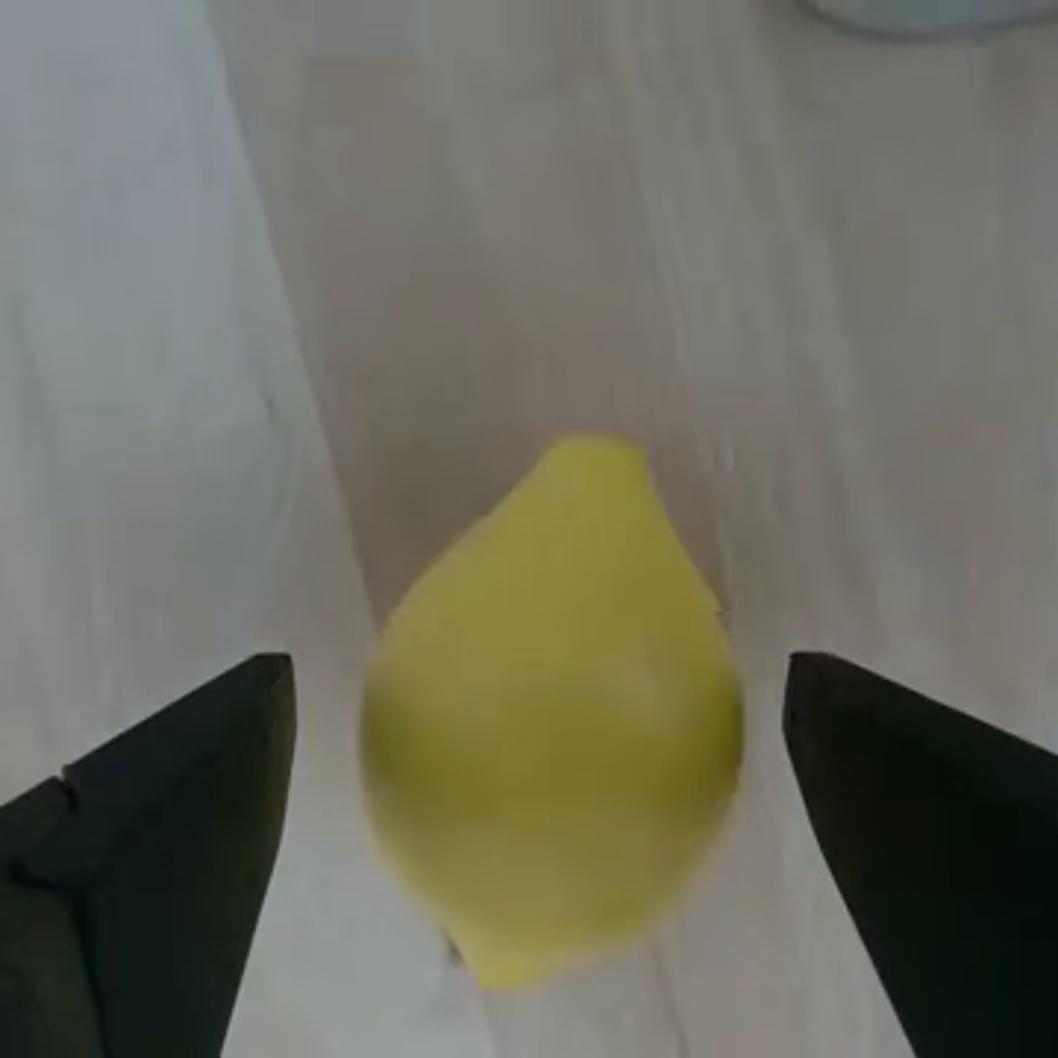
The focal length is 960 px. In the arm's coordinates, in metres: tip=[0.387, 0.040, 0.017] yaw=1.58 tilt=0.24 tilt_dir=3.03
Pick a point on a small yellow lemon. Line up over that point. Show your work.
Small yellow lemon: at (551, 706)
Where the gripper would land: (551, 705)
Offset right in the image ~ -0.002 m
Offset up in the image ~ 0.005 m
Image right, in the arm's axes = (cos(yaw), sin(yaw)) = (cos(1.58), sin(1.58)) = (-0.009, 1.000)
Image up, in the arm's axes = (-sin(yaw), cos(yaw)) = (-1.000, -0.009)
Move = offset right * image right + offset up * image up = -0.002 * (-0.009, 1.000) + 0.005 * (-1.000, -0.009) = (-0.005, -0.002) m
Target = tip + move = (0.387, 0.040) + (-0.005, -0.002) = (0.382, 0.038) m
Length of the move = sqrt((-0.005)**2 + (-0.002)**2) = 0.005 m
Lined up to begin with (within 0.02 m)? 0.005 < 0.02, so yes
